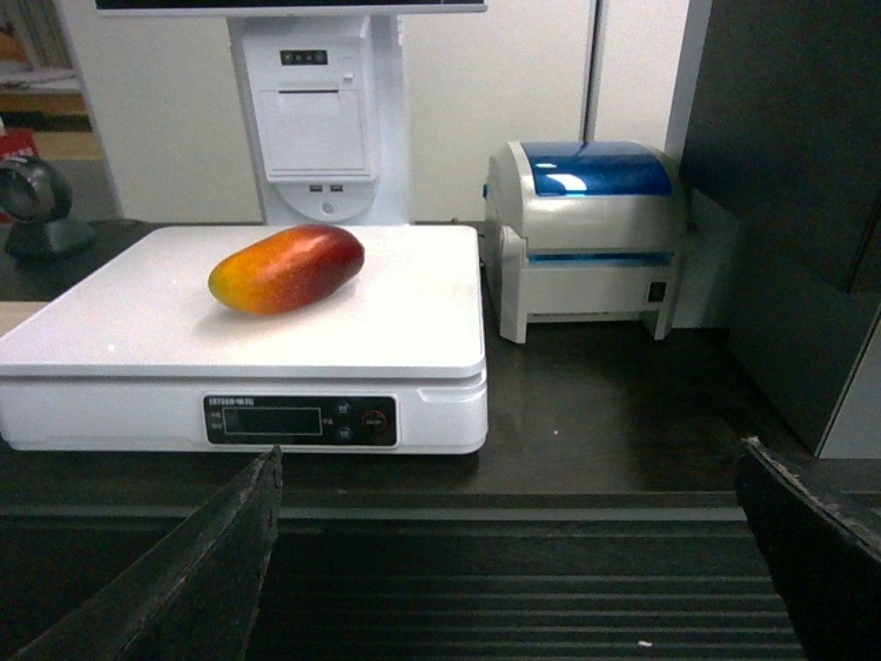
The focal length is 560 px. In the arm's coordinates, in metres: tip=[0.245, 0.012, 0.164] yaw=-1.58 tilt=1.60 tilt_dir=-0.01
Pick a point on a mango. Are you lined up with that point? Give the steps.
Mango: at (287, 267)
Spot straight below the gripper: below the image
Offset right in the image ≈ -0.132 m
Offset up in the image ≈ 0.300 m
Image right, in the arm's axes = (cos(yaw), sin(yaw)) = (cos(-1.58), sin(-1.58)) = (-0.009, -1.000)
Image up, in the arm's axes = (-sin(yaw), cos(yaw)) = (1.000, -0.009)
Move = offset right · image right + offset up · image up = -0.132 · (-0.009, -1.000) + 0.300 · (1.000, -0.009) = (0.301, 0.129) m
Goal = tip + move = (0.245, 0.012) + (0.301, 0.129) = (0.546, 0.141) m
Length of the move = √(0.301² + 0.129²) = 0.327 m
Lined up (within 0.02 m)? 0.327 ≥ 0.02, so no
